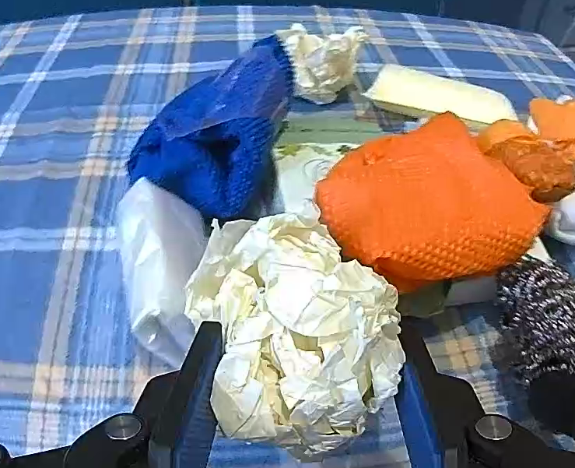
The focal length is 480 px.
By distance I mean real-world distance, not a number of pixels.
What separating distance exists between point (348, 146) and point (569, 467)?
166 millimetres

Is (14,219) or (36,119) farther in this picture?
(36,119)

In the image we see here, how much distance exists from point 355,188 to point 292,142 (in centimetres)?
6.2

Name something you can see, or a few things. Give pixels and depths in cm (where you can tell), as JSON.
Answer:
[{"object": "pale yellow block", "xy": [436, 94], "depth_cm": 25.2}, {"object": "clear plastic bag", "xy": [152, 262]}, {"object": "big crumpled cream paper ball", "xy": [303, 341], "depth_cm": 9.9}]

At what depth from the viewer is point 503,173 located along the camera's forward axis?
0.165 m

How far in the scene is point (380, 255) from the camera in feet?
0.459

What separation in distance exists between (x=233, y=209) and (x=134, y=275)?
5.1 centimetres

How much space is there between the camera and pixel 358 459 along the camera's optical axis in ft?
0.469

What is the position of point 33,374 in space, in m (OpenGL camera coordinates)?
(-0.093, -0.052, -0.154)

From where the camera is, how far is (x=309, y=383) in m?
0.093

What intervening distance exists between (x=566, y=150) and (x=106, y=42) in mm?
317

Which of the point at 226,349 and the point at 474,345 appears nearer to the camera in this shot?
the point at 226,349

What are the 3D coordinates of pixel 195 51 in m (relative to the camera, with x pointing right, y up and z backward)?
(-0.066, 0.128, -0.318)

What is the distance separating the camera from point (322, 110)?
273 mm

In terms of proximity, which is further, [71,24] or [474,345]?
[71,24]

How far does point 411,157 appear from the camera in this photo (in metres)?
0.169

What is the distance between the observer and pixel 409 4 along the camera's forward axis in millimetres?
733

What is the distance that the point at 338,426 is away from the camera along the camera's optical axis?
96 millimetres
